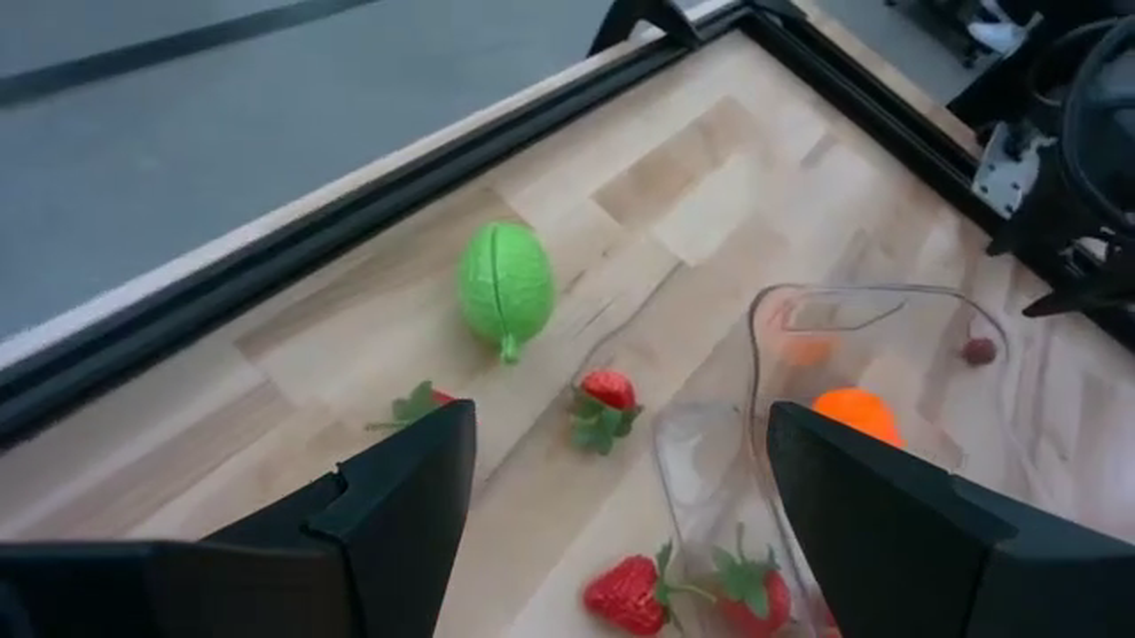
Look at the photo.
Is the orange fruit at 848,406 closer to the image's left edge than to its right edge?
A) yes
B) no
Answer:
B) no
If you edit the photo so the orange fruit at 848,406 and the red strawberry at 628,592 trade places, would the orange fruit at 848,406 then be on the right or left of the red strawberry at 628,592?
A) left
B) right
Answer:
A) left
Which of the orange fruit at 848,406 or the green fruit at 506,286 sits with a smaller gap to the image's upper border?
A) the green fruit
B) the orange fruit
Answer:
A) the green fruit
